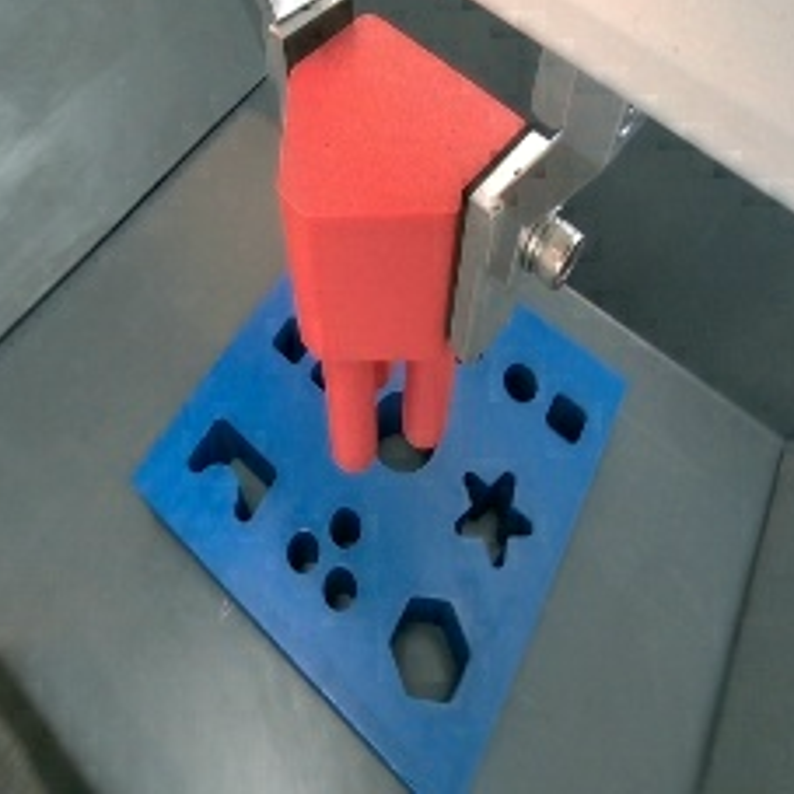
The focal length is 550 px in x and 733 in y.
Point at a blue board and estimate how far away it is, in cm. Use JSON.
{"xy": [410, 599], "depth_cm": 30.6}
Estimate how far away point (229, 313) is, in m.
0.440
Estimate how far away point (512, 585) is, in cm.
30.9
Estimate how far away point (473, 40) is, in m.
0.418
